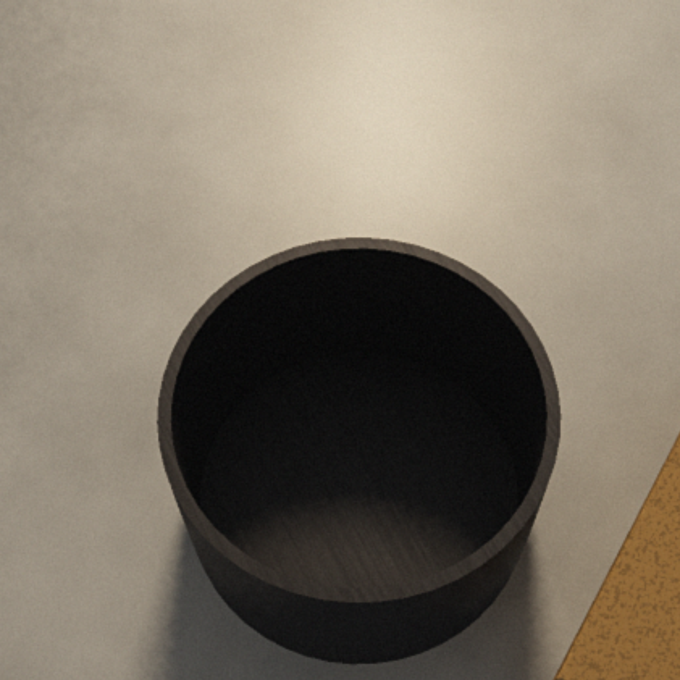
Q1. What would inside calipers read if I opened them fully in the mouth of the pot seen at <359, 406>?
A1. 12.1 cm

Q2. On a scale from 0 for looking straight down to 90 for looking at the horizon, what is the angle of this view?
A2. 29°

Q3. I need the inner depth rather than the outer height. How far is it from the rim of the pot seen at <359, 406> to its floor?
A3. 7.5 cm

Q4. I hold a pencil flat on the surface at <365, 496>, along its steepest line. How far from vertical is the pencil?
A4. 90°

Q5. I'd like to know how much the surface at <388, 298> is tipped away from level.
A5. 90°

